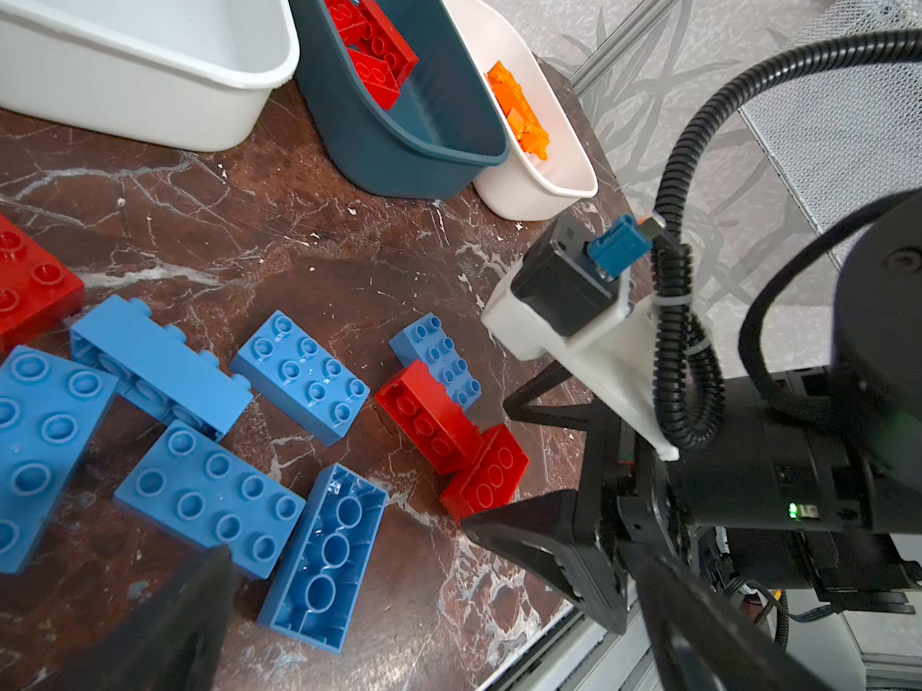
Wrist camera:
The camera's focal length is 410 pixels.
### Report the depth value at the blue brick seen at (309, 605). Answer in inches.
6.4 inches

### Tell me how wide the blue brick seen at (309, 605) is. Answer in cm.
3.6 centimetres

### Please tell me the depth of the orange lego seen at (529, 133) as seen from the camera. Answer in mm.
454 millimetres

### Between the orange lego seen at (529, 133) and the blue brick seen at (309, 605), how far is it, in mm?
456 millimetres

